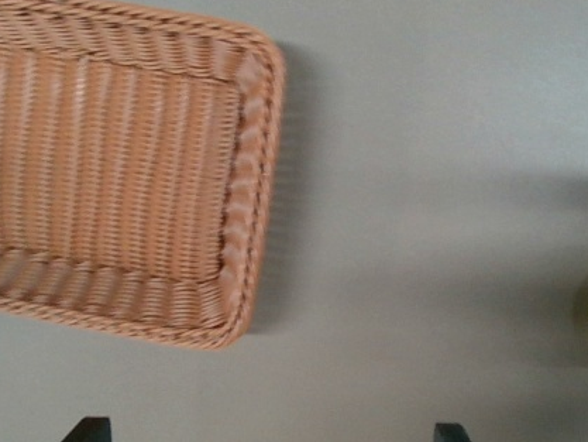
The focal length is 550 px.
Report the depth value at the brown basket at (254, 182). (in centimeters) 40.7
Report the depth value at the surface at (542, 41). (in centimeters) 43.8
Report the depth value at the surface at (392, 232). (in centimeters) 46.7
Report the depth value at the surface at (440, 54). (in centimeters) 44.4
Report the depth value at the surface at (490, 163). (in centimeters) 45.4
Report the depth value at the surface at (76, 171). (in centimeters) 47.1
